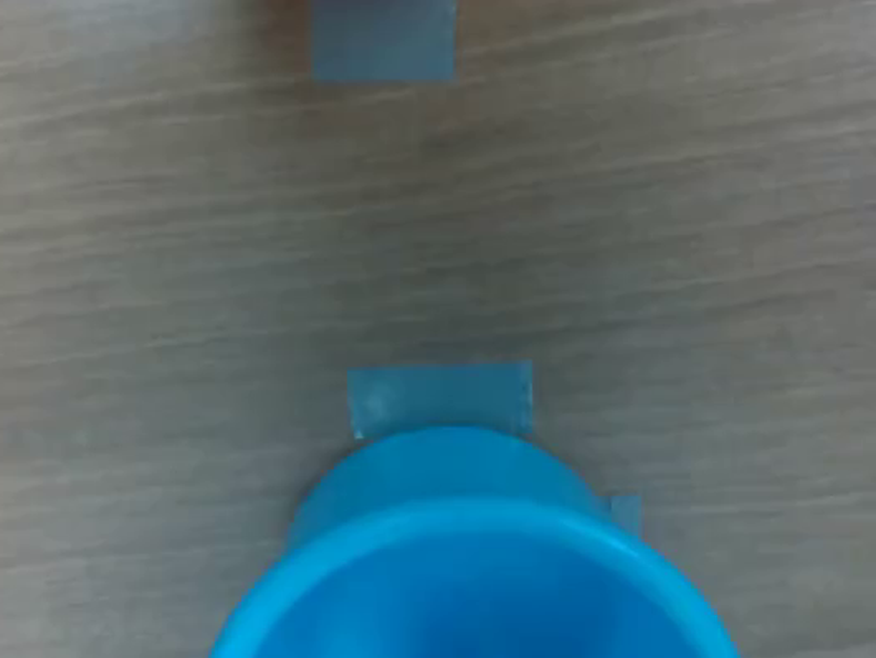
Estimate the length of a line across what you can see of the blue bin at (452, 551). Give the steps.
True size ~ 7.9 cm
Edges: (233, 613), (700, 595)
Size in pixels = sqrt((700 - 233)**2 + (613 - 595)**2) = 467 px
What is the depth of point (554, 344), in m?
0.24
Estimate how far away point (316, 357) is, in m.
0.24
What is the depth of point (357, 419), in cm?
24.4
